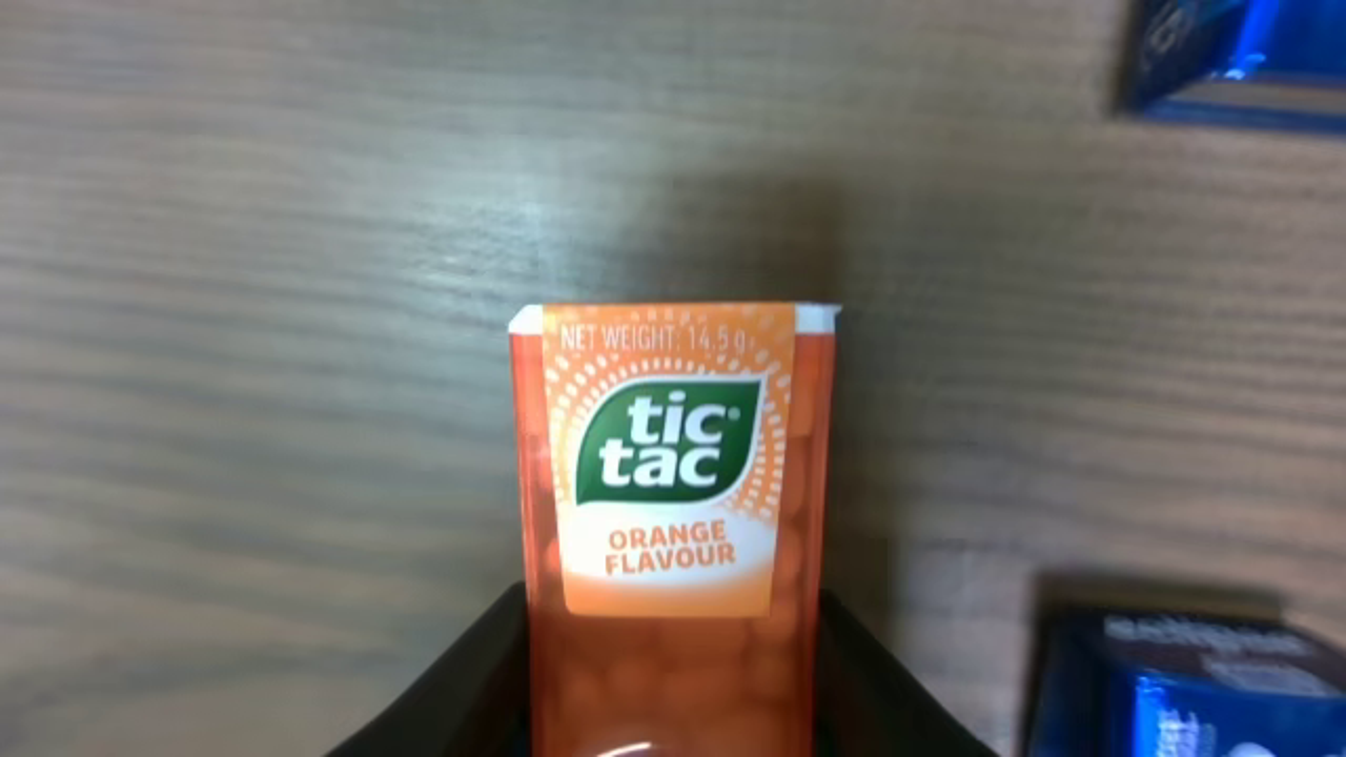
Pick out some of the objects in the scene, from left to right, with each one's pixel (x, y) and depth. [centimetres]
blue box: [1115, 684]; 9.4 cm
blue box: [1275, 64]; 8.2 cm

